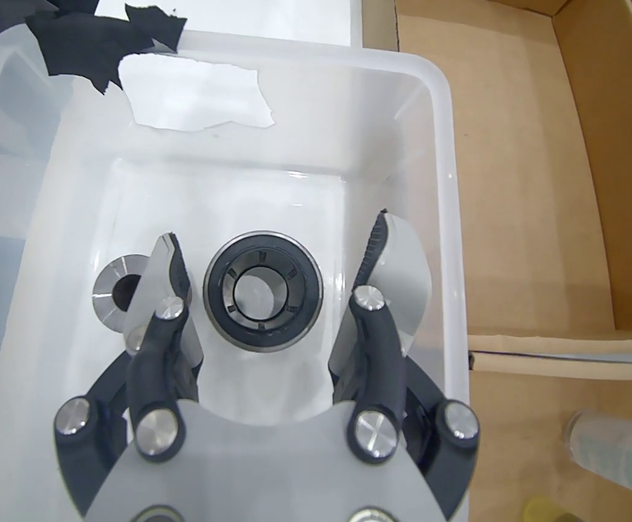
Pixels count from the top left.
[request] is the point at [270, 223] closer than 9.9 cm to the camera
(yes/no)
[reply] No.
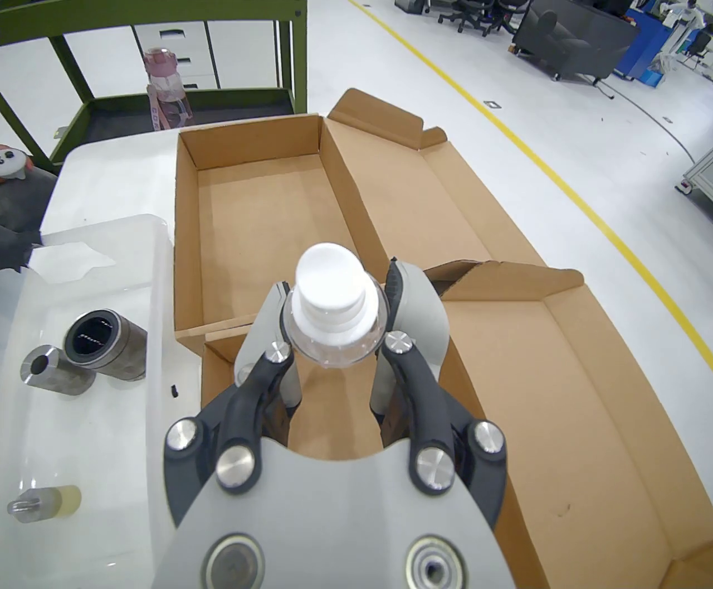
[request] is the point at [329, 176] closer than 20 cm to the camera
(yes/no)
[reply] No.
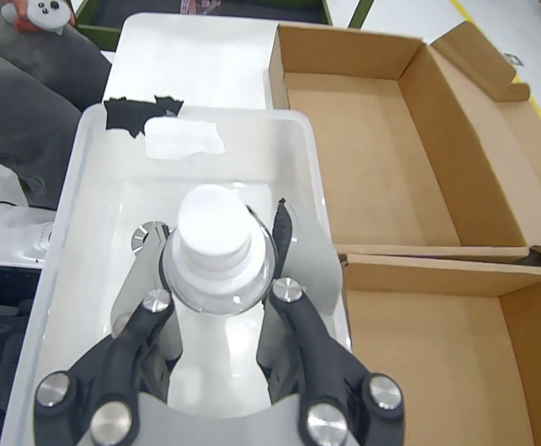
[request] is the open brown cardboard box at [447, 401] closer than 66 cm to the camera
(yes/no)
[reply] Yes.
